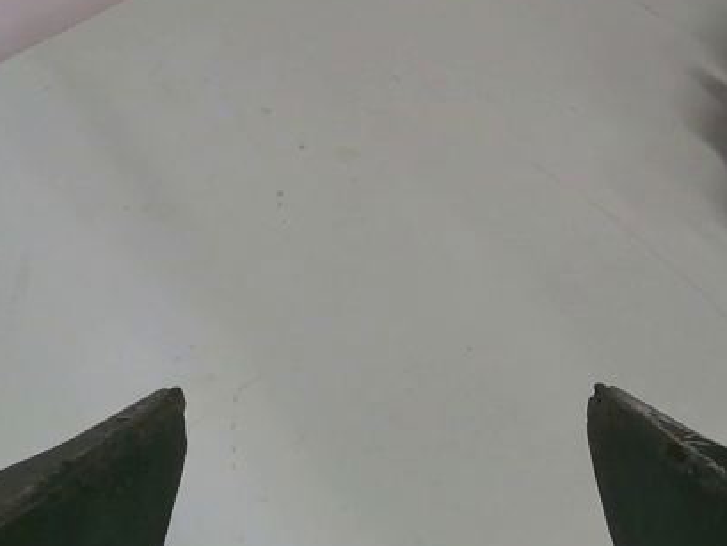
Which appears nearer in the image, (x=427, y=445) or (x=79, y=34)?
(x=427, y=445)

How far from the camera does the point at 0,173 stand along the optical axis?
1.891 ft

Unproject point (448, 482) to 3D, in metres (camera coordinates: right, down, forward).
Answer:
(0.054, 0.133, 0.431)

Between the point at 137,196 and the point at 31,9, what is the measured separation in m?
0.22

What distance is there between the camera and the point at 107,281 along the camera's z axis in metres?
0.52

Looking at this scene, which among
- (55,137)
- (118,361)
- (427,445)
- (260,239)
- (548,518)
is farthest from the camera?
(55,137)

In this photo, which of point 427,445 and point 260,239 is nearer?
point 427,445

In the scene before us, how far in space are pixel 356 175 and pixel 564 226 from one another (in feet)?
0.54

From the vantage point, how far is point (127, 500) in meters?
0.12

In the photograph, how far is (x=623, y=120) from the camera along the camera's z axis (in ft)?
1.85

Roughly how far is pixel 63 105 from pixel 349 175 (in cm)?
25.7

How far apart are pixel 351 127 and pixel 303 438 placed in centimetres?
26.2

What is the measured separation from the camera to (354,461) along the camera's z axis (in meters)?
0.44

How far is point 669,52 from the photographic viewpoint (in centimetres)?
59.7

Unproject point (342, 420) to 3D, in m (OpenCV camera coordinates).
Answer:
(-0.014, 0.098, 0.456)

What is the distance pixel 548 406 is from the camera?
45.1 cm

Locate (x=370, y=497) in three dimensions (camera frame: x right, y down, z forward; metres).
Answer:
(0.005, 0.141, 0.430)

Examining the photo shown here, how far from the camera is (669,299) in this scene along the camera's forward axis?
0.48 meters

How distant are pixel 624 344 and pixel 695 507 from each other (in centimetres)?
40.0

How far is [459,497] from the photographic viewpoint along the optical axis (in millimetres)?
426

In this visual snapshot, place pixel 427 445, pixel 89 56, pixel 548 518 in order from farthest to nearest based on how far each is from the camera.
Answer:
pixel 89 56
pixel 427 445
pixel 548 518

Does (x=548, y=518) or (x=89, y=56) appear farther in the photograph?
(x=89, y=56)

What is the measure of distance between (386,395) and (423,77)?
28.6 cm
